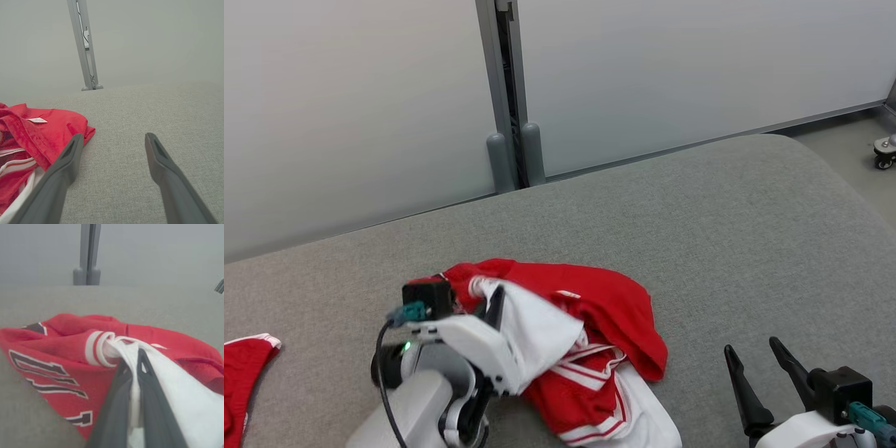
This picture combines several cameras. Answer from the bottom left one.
[INFO] camera-to-surface at (x=24, y=437) distance: 14.5 centimeters
[INFO] the surface at (x=190, y=278) or the surface at (x=69, y=279) in front: the surface at (x=69, y=279)
[INFO] camera depth of the surface at (x=173, y=267): 78.2 centimeters
